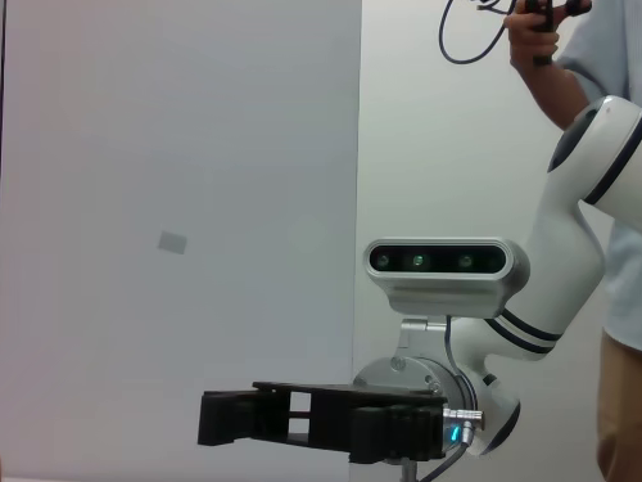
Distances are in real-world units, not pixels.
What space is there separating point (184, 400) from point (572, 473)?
1672 millimetres

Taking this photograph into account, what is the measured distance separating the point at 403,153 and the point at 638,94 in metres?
1.07

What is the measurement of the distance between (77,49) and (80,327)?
31.1 cm

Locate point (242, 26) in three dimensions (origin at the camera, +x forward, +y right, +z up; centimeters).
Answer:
(86.9, -8.8, 23.8)

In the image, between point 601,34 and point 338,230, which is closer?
point 338,230

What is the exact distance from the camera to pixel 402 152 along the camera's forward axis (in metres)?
2.13

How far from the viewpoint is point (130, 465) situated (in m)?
0.90

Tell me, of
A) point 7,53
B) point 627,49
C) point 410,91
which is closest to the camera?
point 7,53

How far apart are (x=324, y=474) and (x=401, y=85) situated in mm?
1418

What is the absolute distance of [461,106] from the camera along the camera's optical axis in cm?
211.9

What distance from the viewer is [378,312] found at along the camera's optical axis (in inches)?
83.55

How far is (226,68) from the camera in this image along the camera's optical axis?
34.41 inches

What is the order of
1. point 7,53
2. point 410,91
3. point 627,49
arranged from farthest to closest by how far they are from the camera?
point 410,91
point 627,49
point 7,53

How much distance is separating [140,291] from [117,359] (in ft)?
0.27

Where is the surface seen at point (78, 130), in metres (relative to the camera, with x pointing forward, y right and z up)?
(0.881, -0.271, 0.124)

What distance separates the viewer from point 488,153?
2.12m

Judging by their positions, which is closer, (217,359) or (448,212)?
(217,359)

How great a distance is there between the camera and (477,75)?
82.96 inches

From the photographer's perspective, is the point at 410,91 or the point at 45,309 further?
the point at 410,91

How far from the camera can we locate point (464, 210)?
84.12 inches

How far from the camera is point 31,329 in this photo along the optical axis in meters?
0.89

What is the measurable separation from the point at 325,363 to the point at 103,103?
386 millimetres

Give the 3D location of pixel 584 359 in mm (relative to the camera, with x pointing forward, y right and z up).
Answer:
(2225, 744, -334)
